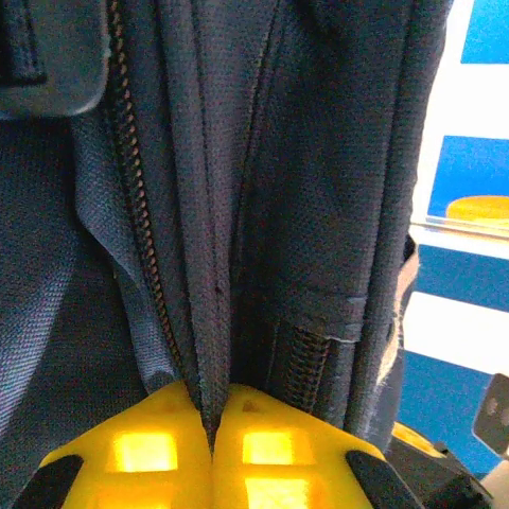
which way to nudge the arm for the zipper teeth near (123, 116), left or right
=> That's left.
